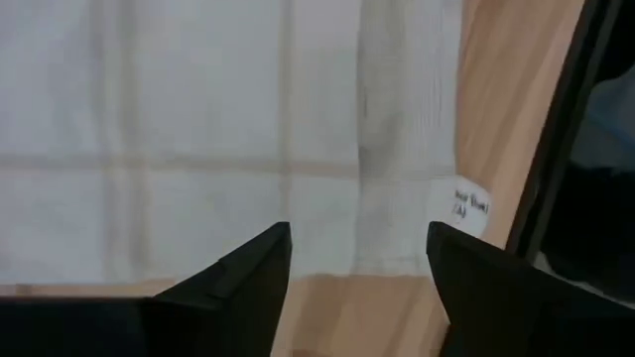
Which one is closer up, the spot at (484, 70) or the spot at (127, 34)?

The spot at (127, 34).

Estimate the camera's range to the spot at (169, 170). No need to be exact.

Roughly 6 inches.

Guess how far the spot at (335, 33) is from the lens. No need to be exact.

Roughly 6 inches.

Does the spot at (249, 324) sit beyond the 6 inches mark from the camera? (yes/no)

No.

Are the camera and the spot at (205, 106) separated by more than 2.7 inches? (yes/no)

Yes.

